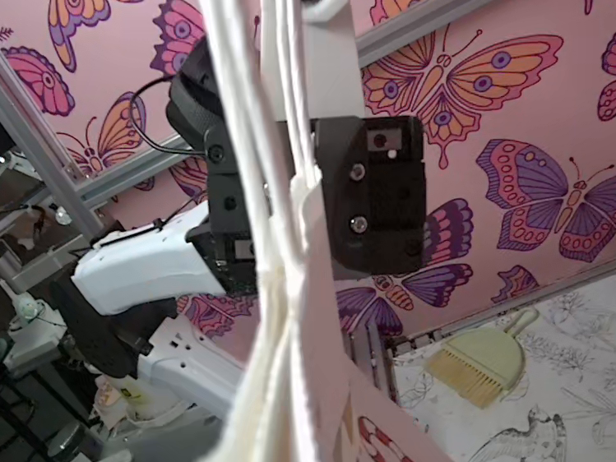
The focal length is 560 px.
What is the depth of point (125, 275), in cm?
46.0
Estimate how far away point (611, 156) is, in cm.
74.3
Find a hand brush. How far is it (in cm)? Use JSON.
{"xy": [475, 365], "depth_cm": 73.3}
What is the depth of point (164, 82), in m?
0.698
